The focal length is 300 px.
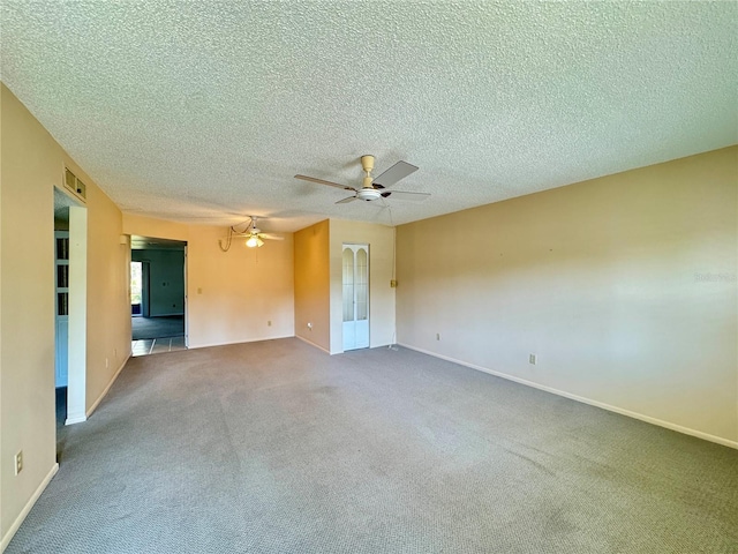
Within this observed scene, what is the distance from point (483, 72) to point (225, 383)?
443 cm

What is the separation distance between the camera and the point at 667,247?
9.50ft

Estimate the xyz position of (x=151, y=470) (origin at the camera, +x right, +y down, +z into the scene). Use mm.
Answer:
(-1645, 1462, 2248)

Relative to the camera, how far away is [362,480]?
214 centimetres

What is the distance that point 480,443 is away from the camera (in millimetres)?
2627

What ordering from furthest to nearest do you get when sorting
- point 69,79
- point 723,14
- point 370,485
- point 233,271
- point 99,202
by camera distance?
point 233,271 → point 99,202 → point 370,485 → point 69,79 → point 723,14

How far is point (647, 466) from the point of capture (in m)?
2.30

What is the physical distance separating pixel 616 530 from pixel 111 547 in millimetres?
2819

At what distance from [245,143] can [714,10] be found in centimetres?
273

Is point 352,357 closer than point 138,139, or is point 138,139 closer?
point 138,139

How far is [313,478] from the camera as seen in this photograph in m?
2.17

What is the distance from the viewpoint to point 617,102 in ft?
6.15

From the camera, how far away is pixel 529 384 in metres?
4.00

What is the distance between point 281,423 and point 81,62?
301 centimetres

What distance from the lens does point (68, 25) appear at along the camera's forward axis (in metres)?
1.27

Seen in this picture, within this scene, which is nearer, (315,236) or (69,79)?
(69,79)

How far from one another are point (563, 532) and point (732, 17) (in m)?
2.65

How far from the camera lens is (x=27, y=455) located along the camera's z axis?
185 cm

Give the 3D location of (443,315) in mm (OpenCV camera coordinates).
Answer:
(1319, 685, 5266)

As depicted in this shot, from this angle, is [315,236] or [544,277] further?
[315,236]

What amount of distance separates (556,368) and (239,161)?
4318mm

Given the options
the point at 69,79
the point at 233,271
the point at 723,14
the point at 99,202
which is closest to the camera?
the point at 723,14

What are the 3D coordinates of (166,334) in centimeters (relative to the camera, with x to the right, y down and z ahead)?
(-519, 146, 761)
